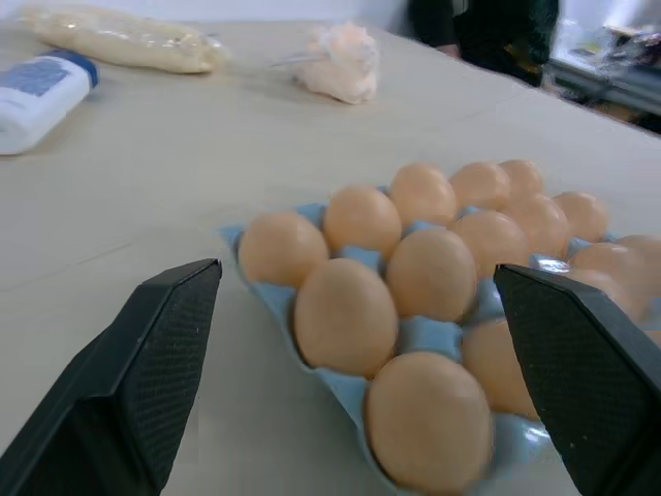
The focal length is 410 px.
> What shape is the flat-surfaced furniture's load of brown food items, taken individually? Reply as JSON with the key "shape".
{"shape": "oval"}
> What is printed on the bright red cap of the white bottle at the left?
The bottle's cap is blue, not red.
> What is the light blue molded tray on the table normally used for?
Holding and protecting eggs
> Between the point at 447,363 and the point at 457,194, what's closest to the camera?
The point at 447,363.
> Distance between the point at 224,53 and the carton at pixel 430,336 please
404 millimetres.
> Given the point at 224,53 and the carton at pixel 430,336, return the one farther from the camera.
The point at 224,53.
> Give me the range from the camera to the point at 598,368.
65 millimetres.
